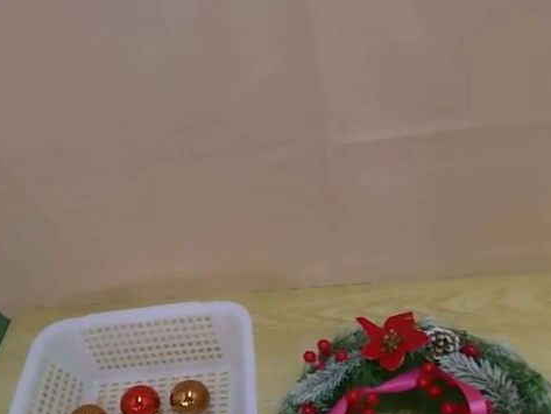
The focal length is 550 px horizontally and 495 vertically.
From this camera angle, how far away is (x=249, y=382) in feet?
1.77

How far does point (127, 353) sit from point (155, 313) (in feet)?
0.32

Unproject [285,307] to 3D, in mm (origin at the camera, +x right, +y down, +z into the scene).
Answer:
(14, 153, 750)

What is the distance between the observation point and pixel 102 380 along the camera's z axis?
68.0cm

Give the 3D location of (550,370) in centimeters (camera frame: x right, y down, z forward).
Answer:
(31.0, 20.5, 62.6)

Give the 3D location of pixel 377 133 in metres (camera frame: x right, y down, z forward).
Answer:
(0.098, -0.077, 0.558)

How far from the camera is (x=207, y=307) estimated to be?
2.076ft

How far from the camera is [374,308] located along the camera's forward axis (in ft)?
2.42

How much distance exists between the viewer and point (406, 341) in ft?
1.97

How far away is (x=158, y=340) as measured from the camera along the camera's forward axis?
0.66 meters

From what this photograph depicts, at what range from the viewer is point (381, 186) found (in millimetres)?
621

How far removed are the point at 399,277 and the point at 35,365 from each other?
481 mm

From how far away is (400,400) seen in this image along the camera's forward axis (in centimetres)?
60.4

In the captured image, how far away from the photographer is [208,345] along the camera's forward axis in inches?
26.05
